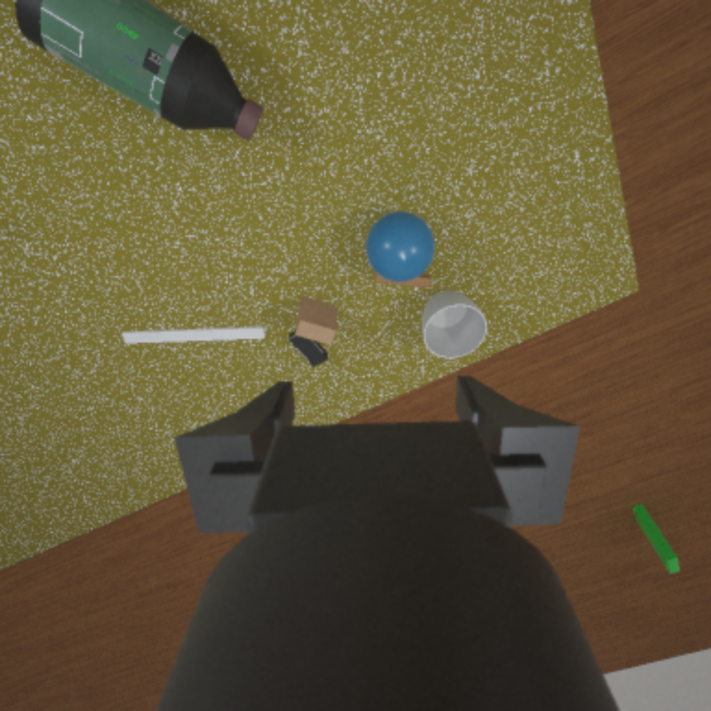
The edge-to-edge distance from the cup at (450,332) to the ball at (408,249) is 4.4 cm.
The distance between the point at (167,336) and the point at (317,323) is 19.3 cm.
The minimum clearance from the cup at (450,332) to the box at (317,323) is 9.6 cm.
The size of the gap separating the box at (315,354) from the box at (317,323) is 1.8 cm.
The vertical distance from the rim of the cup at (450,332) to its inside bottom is 4.9 cm.
